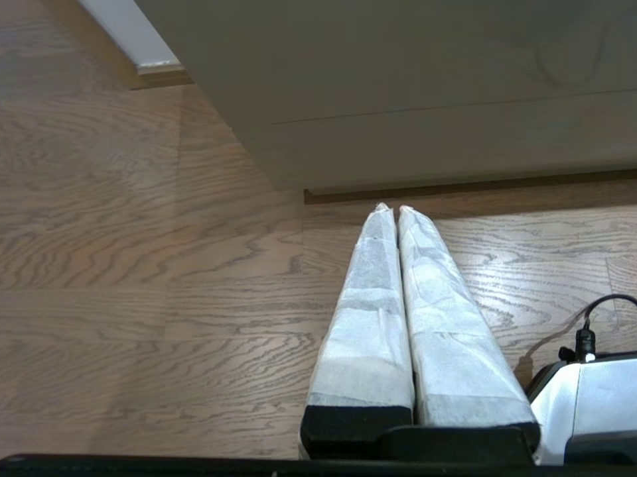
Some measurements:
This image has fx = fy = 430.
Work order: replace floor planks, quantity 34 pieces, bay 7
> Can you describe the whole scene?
The camera looks down past two closed gripper fingers wrapped in whitish tape towards a brown wooden floor. A large, plain greyish panel, perhaps the side of a cabinet, fills the upper right, and a bit of white wall or trim shows at the top left.
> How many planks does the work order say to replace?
34 pieces
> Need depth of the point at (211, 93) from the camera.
55.9 centimeters
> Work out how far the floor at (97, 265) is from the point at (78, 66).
57.2 centimeters
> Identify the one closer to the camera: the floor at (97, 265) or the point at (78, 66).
The floor at (97, 265)
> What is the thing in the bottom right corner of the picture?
It is a silver and black device with a black cable plugged into it.
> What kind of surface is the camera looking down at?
A wood-grain plank floor.
